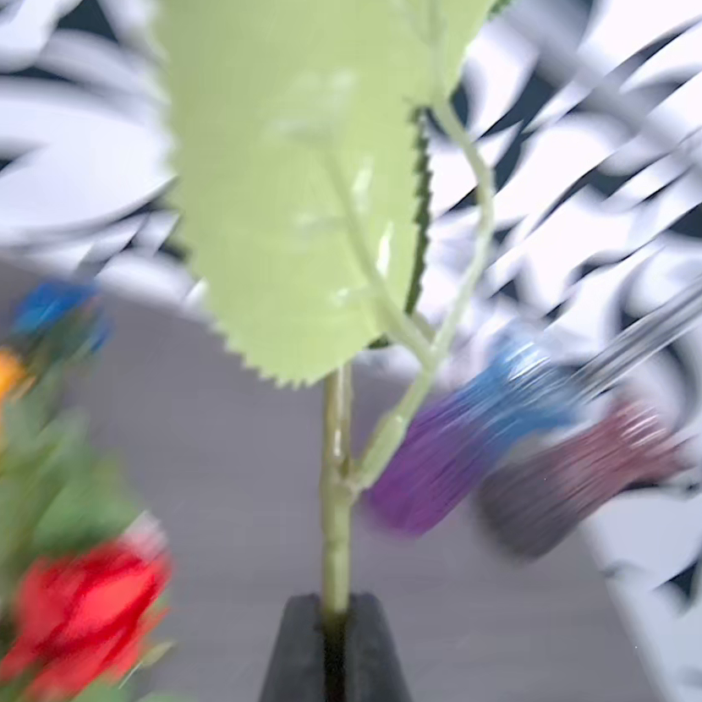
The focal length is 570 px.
Edge to edge, the red rose located at (84, 621) spans 2.9 in.
The depth of the red rose located at (84, 621) is 11.7 in.
